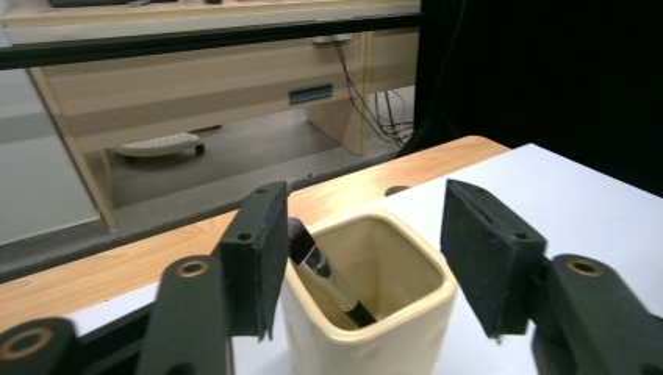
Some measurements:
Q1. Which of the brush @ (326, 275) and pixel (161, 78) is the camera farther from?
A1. pixel (161, 78)

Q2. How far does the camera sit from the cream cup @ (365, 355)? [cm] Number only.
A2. 15.3

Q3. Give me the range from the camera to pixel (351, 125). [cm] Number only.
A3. 175.6

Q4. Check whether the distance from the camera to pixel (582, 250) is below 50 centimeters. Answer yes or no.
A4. Yes.

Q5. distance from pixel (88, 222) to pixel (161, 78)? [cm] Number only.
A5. 61.2

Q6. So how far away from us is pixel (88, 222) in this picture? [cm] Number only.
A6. 126.3

